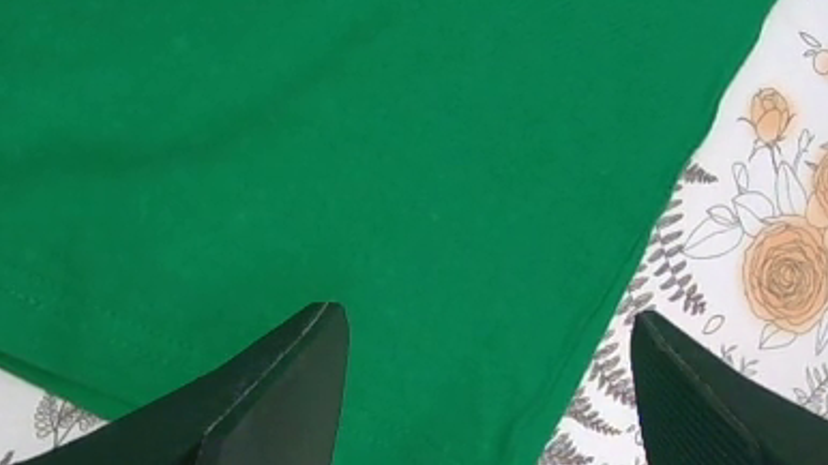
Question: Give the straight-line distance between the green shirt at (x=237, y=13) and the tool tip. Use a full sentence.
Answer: The separation between the fingertips and the green shirt measures 0.137 m.

